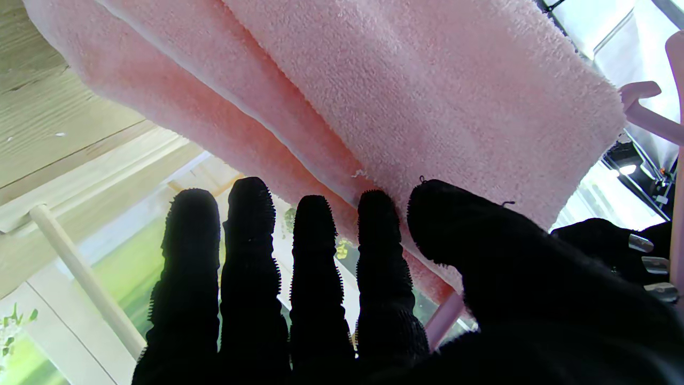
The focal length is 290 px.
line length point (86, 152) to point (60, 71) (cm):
10.5
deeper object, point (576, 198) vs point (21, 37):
point (576, 198)
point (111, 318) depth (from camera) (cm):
27.7
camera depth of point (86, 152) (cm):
28.8
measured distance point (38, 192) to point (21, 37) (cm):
16.9
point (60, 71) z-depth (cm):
20.7
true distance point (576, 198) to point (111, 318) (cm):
104.6
